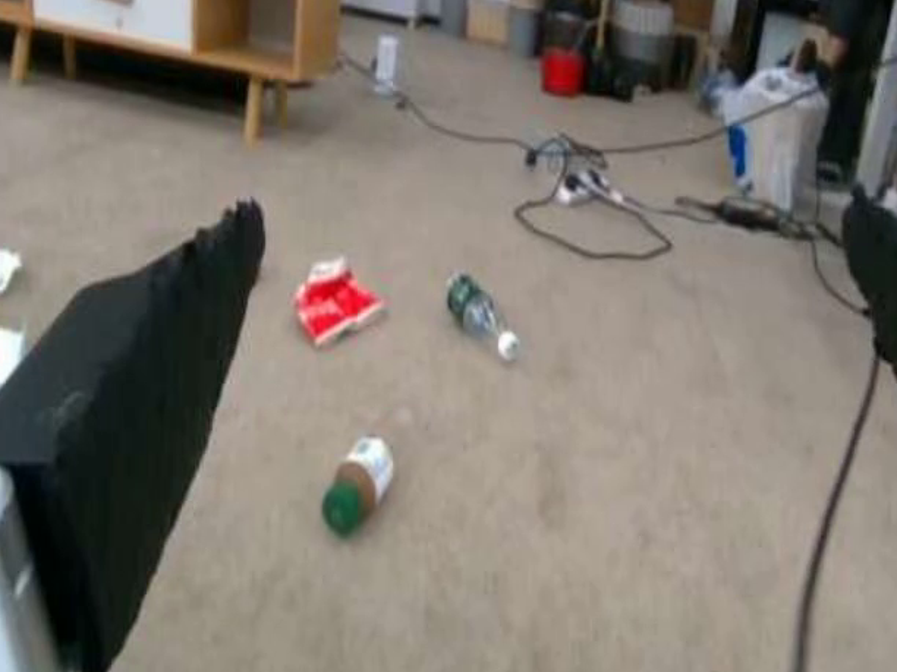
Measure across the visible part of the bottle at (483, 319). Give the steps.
Actual span ≈ 15.3 cm
Edge pixels: (448, 284), (517, 352)
Apparent span = √((517 - 448)² + (352 - 284)²) = 97 px
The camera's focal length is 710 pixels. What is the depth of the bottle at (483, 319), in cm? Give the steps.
Depth = focal length · actual span / apparent span = 710 · 15.3 / 97 = 112.0 cm
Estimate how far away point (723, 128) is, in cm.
334.9
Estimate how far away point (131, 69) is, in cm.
230.0
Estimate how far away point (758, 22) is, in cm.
376.2
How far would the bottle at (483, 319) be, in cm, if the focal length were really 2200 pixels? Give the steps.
Depth = focal length · actual span / apparent span = 2200 · 15.3 / 97 = 347.0 cm
